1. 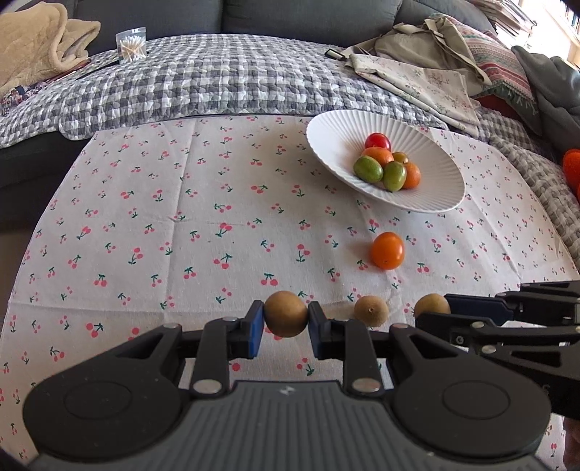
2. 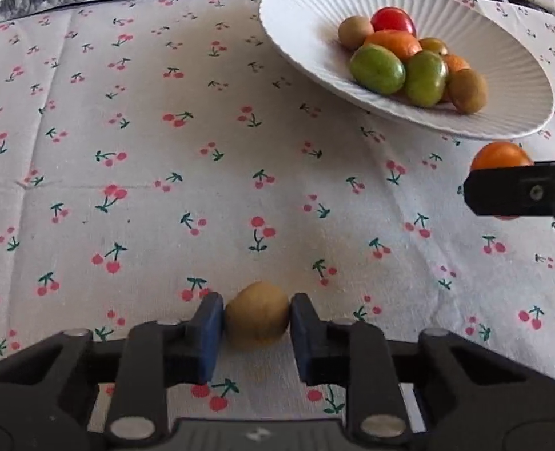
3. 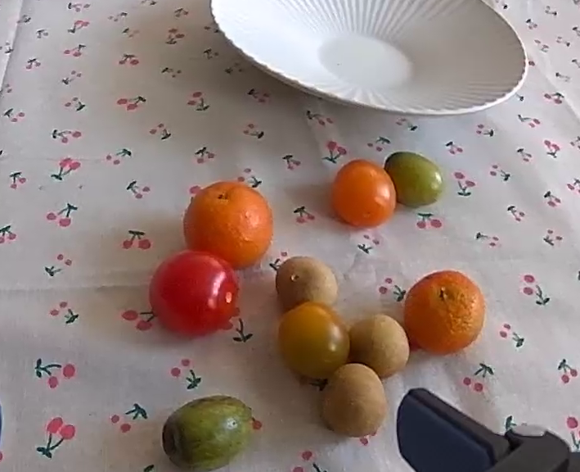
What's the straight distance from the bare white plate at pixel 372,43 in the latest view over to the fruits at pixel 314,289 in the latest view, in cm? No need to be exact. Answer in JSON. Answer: {"result_cm": 24}
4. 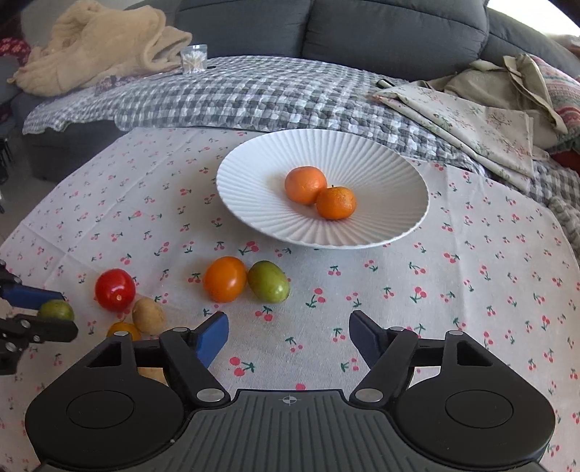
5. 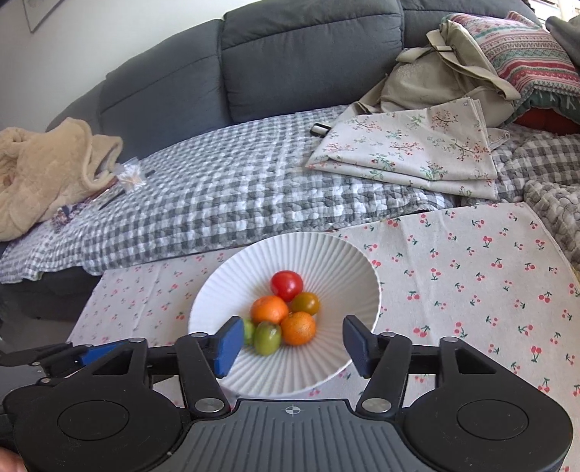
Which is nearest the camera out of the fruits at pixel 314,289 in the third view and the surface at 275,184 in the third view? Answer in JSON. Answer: {"result": "fruits at pixel 314,289 in the third view"}
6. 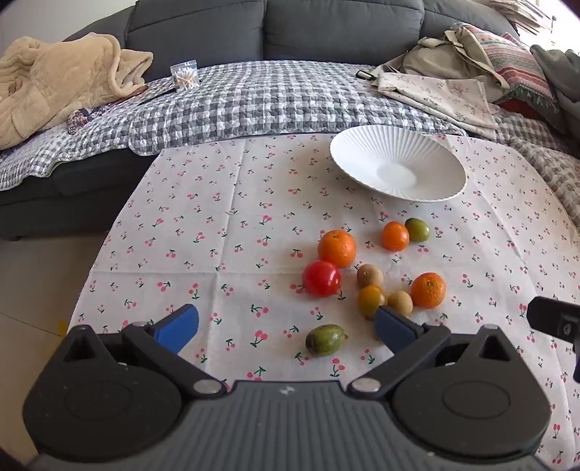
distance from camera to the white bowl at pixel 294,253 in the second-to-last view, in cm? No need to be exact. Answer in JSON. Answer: {"result_cm": 36}
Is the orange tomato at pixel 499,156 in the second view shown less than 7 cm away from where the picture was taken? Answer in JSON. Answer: {"result": false}
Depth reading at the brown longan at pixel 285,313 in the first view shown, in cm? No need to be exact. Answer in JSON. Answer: {"result_cm": 14}
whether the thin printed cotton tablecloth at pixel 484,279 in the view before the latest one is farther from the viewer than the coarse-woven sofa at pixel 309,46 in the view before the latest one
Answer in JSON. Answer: {"result": false}
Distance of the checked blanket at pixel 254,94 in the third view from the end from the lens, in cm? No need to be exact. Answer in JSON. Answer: {"result_cm": 41}
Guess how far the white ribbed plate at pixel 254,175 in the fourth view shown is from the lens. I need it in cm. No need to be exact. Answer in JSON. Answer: {"result_cm": 28}
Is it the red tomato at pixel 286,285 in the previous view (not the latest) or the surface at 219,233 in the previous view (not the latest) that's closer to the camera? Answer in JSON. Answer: {"result": "red tomato at pixel 286,285 in the previous view (not the latest)"}
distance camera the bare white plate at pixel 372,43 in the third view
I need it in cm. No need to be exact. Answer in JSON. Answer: {"result_cm": 43}
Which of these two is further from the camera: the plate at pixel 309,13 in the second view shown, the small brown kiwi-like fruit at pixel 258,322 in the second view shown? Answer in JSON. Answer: {"result": "plate"}
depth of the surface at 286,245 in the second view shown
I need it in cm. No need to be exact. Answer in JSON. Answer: {"result_cm": 20}
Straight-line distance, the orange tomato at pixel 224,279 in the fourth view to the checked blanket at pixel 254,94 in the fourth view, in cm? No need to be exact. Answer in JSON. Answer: {"result_cm": 36}
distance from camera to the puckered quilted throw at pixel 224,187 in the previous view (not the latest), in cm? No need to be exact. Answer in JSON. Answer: {"result_cm": 49}
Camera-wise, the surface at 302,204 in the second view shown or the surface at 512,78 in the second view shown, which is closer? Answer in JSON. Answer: {"result": "surface at 302,204 in the second view shown"}
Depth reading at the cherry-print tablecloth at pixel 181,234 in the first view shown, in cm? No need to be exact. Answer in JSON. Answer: {"result_cm": 24}
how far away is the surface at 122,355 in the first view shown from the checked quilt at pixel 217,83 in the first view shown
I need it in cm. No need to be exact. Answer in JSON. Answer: {"result_cm": 42}
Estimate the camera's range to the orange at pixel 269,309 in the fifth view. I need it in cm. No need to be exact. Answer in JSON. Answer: {"result_cm": 29}
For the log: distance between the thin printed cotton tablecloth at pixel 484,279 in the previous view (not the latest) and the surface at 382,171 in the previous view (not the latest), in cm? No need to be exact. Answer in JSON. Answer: {"result_cm": 22}
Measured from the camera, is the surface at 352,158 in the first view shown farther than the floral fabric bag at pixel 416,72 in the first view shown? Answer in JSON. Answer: {"result": false}
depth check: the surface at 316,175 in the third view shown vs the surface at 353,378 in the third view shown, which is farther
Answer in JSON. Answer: {"result": "surface at 316,175 in the third view shown"}
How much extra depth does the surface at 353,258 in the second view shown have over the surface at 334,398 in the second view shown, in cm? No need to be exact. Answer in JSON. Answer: {"result_cm": 4}
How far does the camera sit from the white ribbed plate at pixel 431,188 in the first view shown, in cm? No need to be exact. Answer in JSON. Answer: {"result_cm": 30}
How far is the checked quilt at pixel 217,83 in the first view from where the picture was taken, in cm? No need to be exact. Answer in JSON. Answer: {"result_cm": 37}
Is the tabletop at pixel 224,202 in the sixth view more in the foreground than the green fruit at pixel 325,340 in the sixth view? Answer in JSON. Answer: {"result": false}
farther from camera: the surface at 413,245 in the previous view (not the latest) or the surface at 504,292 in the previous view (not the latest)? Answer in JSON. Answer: {"result": "surface at 413,245 in the previous view (not the latest)"}
